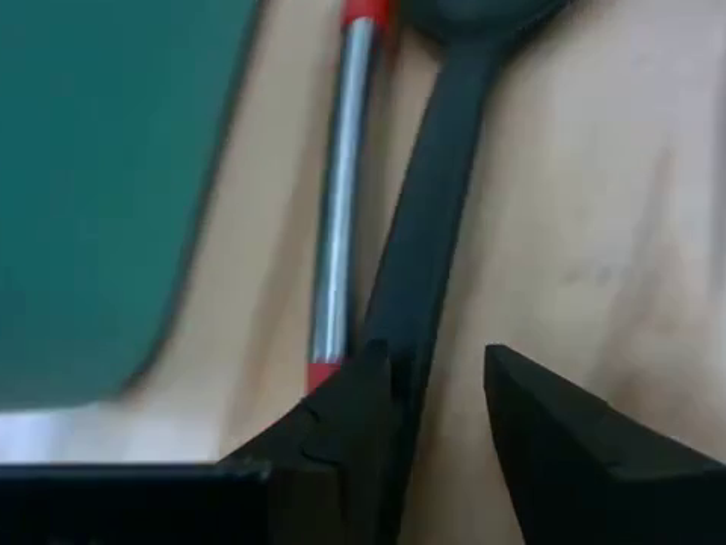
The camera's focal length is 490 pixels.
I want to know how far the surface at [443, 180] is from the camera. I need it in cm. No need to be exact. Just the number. 13
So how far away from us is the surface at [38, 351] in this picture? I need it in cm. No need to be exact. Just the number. 14
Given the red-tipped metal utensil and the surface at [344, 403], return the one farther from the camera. red-tipped metal utensil
